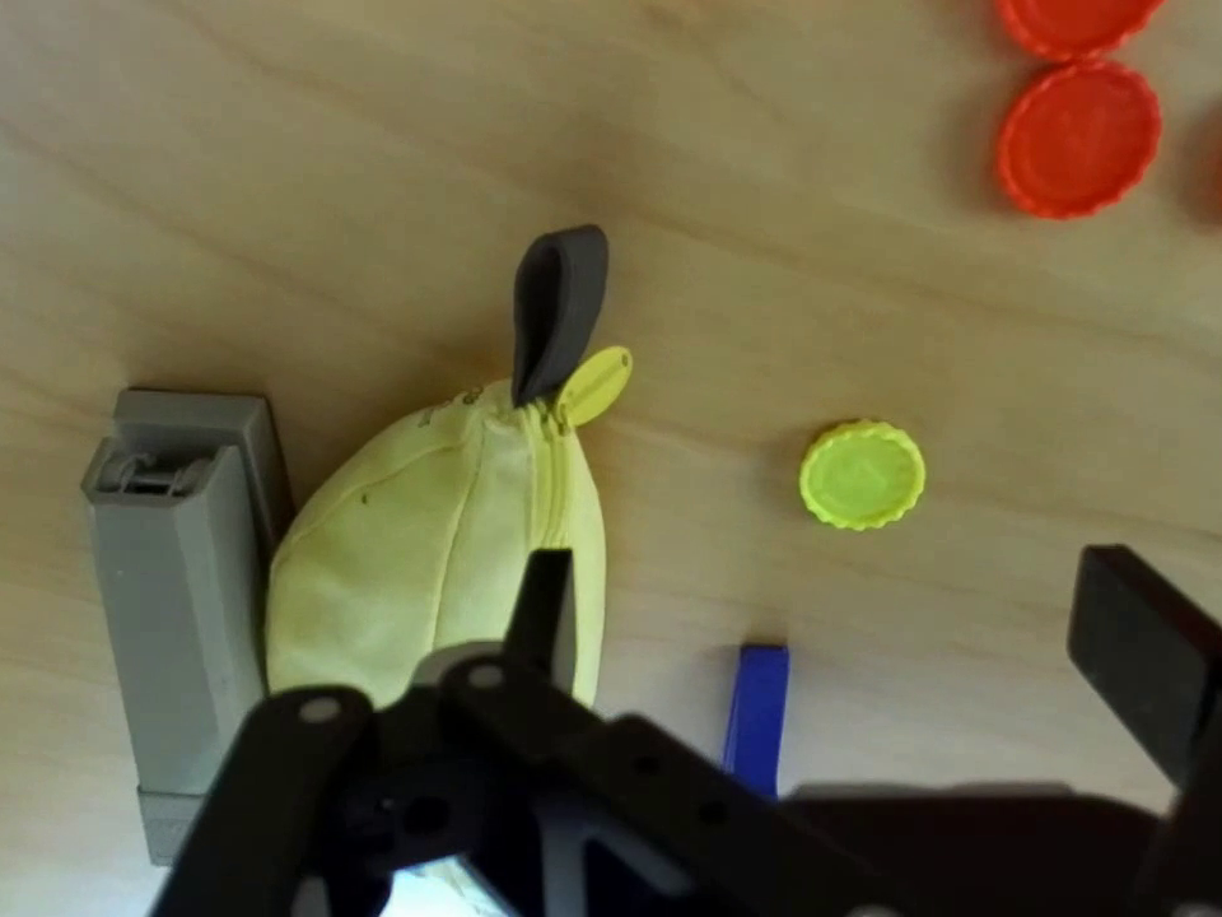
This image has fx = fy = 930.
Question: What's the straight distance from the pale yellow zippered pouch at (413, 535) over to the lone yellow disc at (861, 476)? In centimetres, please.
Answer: about 11.5 centimeters

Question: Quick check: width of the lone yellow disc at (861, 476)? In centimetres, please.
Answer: about 3.3 centimeters

